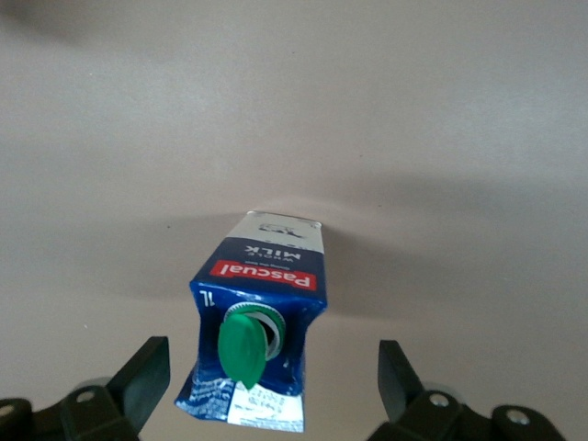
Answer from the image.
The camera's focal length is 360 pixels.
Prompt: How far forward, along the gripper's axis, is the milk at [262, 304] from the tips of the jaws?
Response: 1.0 centimetres

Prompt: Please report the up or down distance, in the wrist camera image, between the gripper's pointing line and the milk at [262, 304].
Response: 2.3 centimetres up

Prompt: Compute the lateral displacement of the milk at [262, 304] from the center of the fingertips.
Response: 0.6 centimetres to the left

